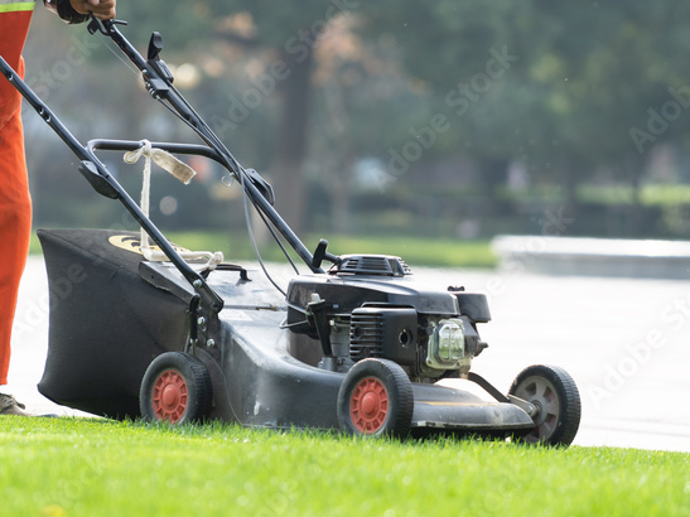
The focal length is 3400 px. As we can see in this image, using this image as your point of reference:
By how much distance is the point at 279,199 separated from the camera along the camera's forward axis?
64910 millimetres

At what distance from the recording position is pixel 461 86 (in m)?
71.3

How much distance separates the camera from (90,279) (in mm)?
11980

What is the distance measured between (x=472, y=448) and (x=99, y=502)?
2399 millimetres

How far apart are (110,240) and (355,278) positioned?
5.62ft

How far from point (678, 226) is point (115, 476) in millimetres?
68298

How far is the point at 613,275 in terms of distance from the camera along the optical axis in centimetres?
4362

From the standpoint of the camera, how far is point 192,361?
11162 mm

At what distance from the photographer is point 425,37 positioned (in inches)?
2260

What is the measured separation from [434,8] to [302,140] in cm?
1027

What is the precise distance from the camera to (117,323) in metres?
11.9

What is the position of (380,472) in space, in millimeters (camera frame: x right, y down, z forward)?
(88, 533, 8468)

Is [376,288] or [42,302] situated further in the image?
[42,302]

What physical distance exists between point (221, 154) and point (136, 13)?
4478 centimetres

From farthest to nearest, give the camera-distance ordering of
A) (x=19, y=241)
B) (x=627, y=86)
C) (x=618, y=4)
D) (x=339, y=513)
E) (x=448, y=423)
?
(x=627, y=86) → (x=618, y=4) → (x=19, y=241) → (x=448, y=423) → (x=339, y=513)

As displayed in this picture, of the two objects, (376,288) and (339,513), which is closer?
(339,513)

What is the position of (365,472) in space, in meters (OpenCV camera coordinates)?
(0.05, 0.53, 8.44)

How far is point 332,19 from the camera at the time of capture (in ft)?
193

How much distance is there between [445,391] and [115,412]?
215cm

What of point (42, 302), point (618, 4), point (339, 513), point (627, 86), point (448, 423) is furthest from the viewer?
point (627, 86)

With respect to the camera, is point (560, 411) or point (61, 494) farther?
point (560, 411)

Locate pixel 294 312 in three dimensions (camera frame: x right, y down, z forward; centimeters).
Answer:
(-16, 17, 1091)

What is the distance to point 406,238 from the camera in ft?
262
